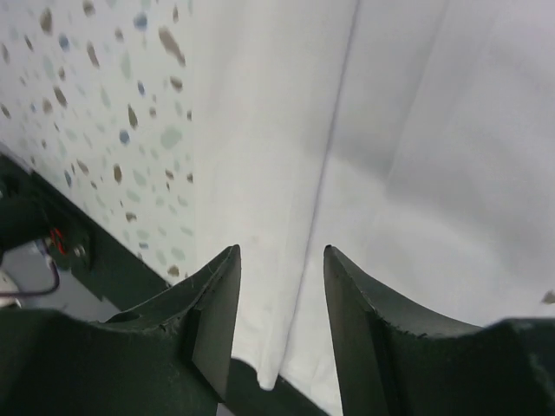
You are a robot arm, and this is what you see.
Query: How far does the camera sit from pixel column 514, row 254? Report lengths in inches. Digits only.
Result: 7.1
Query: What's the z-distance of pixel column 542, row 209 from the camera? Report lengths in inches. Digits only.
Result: 6.5
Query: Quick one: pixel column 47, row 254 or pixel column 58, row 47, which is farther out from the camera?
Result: pixel column 47, row 254
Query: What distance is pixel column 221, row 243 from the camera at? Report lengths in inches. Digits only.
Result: 11.8
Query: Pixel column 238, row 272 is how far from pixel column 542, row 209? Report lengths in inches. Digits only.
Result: 5.9
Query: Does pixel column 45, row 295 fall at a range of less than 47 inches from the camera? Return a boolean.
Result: true
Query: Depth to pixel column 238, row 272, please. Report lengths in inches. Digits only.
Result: 5.5
